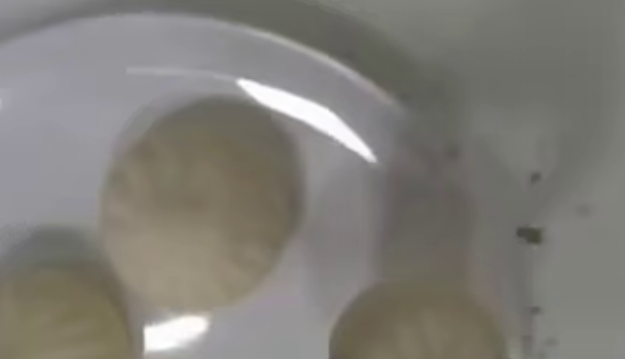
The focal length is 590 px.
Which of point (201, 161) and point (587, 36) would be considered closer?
point (201, 161)

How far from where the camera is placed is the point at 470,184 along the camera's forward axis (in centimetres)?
33.3

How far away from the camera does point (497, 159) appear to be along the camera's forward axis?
33.6 cm

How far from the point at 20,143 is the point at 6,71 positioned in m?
0.035

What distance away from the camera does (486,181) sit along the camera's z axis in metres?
0.335

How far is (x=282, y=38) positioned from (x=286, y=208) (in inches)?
3.63

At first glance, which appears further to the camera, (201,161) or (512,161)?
(512,161)

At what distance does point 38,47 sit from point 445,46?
0.209 m

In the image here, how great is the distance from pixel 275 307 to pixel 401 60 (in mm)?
153

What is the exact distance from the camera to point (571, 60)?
0.339 m

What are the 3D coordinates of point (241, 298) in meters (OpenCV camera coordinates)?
(-0.035, 0.060, 0.302)

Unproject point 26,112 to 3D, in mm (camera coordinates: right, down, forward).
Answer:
(-139, -32, 316)

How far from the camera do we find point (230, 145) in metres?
0.300

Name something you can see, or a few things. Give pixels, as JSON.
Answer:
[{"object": "baozi", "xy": [418, 354]}]

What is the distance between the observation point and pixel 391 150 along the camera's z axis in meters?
0.323

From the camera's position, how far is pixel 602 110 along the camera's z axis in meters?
0.339

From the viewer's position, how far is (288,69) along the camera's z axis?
321 mm
